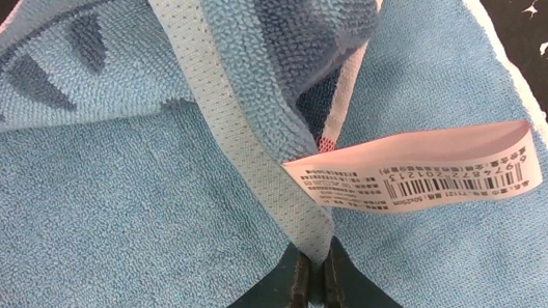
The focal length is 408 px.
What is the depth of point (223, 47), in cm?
9.8
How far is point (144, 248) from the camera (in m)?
0.160
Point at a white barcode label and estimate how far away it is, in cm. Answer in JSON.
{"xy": [420, 173], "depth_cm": 8.9}
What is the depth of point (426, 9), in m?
0.161
